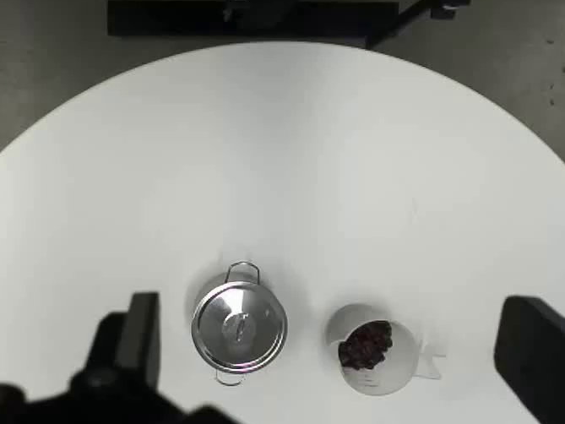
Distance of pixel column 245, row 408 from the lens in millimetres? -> 723 mm.
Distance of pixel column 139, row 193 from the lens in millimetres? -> 674 mm.
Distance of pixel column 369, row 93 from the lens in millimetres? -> 710 mm.
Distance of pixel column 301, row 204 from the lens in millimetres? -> 708 mm.
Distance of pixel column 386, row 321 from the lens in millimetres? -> 682 mm.
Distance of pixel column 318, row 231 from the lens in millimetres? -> 715 mm.
